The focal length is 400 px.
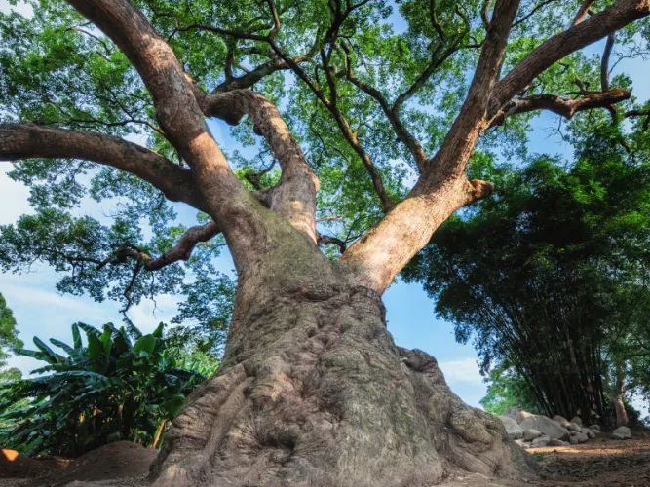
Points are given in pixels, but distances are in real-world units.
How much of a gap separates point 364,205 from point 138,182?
483cm

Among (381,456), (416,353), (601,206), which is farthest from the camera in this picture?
(601,206)

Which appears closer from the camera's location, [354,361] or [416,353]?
[354,361]

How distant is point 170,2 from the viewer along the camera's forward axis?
703 centimetres

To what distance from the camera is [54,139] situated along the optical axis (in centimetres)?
376

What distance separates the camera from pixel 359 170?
8.51 metres

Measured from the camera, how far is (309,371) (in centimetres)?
240

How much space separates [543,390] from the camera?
7.97 meters

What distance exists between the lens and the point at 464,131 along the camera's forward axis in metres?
4.17

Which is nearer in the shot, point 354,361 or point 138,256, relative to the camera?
point 354,361

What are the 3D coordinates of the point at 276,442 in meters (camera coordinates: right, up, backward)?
(-0.24, -0.99, -2.01)

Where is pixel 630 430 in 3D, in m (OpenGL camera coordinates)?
(4.84, -2.95, -6.28)

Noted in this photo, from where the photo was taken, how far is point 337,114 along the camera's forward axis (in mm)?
5817

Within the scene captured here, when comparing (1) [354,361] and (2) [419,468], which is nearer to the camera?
(2) [419,468]

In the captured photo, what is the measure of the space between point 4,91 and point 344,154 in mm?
6045

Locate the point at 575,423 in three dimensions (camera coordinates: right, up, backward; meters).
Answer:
(4.32, -3.09, -6.84)

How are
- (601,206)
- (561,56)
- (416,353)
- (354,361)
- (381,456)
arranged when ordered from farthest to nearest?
(601,206), (561,56), (416,353), (354,361), (381,456)

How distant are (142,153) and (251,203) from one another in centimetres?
136

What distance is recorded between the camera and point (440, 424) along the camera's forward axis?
2472 mm

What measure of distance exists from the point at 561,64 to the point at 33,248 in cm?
1030

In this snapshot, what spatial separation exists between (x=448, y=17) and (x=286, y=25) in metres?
3.03

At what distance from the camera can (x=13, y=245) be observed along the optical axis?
683 cm

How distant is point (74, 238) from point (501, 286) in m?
7.90
